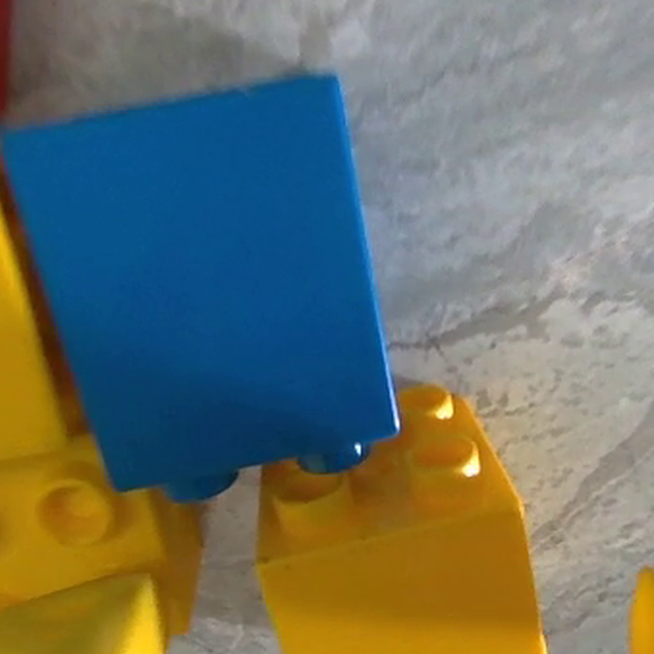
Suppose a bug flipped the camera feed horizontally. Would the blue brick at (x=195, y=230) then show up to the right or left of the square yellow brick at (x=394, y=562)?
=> right
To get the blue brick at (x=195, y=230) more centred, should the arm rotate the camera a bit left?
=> yes
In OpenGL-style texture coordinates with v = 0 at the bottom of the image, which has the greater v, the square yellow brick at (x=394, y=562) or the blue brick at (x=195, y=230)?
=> the blue brick
